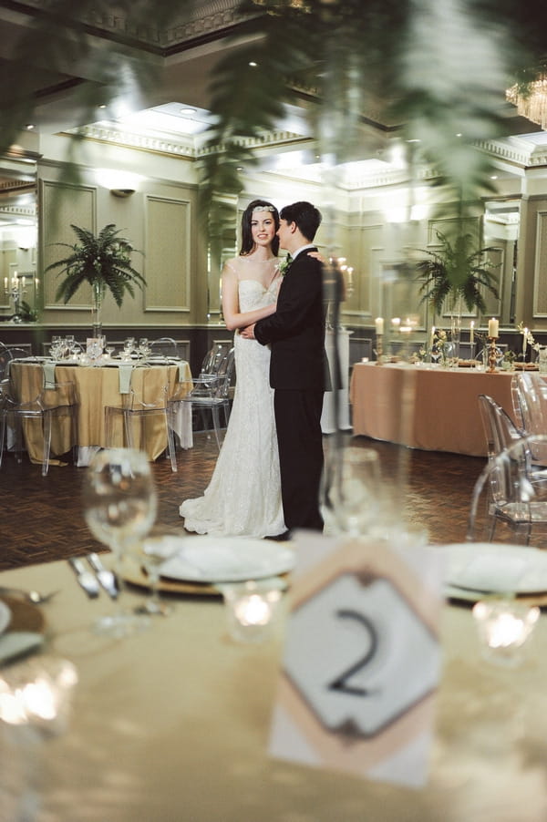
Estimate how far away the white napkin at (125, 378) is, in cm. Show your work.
Opposite edges: (125, 363), (125, 394)
Physical span across the view ≈ 22.6 cm
Span in the image = 394 - 363 = 31 px
Focal length ≈ 810 px
Distance = focal length · physical span / span in the image = 810 · 22.6 / 31 = 590.5 cm
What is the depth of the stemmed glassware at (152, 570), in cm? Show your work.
Opposite edges: (161, 536), (146, 616)
Physical span across the view ≈ 9.5 cm
Span in the image = √((161 - 146)² + (616 - 536)²) = 81 px
Distance = focal length · physical span / span in the image = 810 · 9.5 / 81 = 95.0 cm
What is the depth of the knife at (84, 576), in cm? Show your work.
Opposite edges: (74, 557), (94, 599)
Physical span across the view ≈ 5.8 cm
Span in the image = √((94 - 74)² + (599 - 557)²) = 47 px
Distance = focal length · physical span / span in the image = 810 · 5.8 / 47 = 100.0 cm
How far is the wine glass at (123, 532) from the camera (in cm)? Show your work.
Opposite edges: (118, 448), (118, 636)
Physical span across the view ≈ 22.0 cm
Span in the image = 636 - 448 = 188 px
Distance = focal length · physical span / span in the image = 810 · 22.0 / 188 = 94.8 cm
